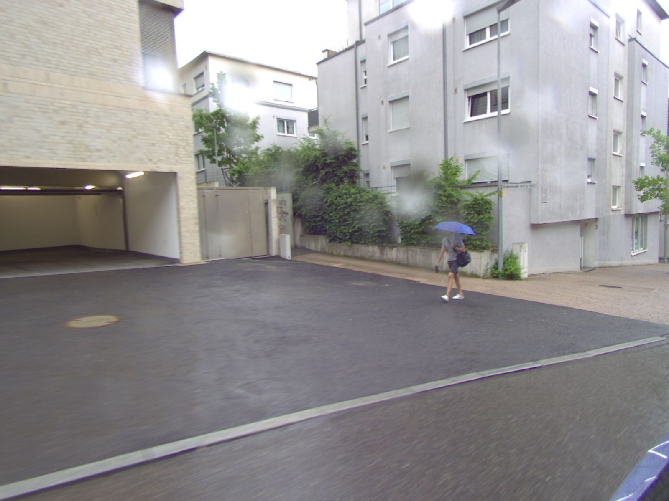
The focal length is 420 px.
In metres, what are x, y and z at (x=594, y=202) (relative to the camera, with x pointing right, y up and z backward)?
(11.45, 2.05, -18.40)

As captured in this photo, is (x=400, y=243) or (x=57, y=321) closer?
(x=57, y=321)

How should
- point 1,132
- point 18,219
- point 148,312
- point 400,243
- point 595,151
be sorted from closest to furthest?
point 148,312, point 1,132, point 400,243, point 595,151, point 18,219

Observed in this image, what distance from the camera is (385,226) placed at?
53.6ft

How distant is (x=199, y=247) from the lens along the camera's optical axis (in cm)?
1514

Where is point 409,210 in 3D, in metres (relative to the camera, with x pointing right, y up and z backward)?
(2.72, 1.39, -14.97)

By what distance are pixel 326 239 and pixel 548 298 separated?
10.2 meters

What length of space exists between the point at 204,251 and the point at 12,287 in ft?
24.2

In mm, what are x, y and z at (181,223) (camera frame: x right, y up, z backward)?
(-4446, 773, -11996)

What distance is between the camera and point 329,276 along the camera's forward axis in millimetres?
11910

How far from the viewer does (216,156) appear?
29.1 m

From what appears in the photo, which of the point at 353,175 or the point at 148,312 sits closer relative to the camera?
the point at 148,312

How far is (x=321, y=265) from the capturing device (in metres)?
14.6

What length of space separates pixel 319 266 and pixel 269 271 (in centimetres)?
324

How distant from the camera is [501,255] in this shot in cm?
1328

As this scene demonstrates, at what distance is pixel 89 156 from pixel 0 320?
17.9 ft

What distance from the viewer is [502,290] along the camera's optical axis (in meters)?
10.9

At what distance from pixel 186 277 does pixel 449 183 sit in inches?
369

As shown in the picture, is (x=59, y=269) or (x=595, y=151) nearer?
(x=59, y=269)

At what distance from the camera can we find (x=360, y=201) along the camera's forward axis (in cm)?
1684

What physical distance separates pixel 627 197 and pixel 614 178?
2626mm

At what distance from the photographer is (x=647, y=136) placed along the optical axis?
23.5 m

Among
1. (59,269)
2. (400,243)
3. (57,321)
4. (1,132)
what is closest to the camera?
(57,321)
